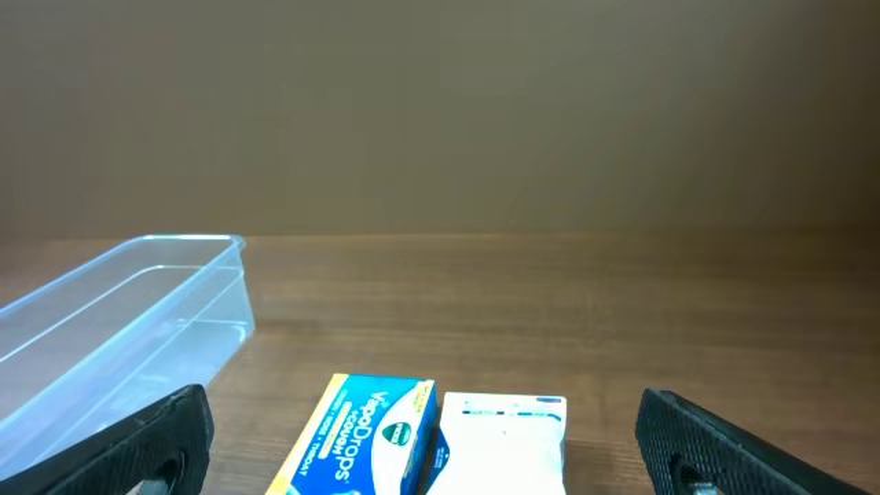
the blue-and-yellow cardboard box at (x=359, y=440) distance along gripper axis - 0.133 m
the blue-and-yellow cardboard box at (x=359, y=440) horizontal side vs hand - Left
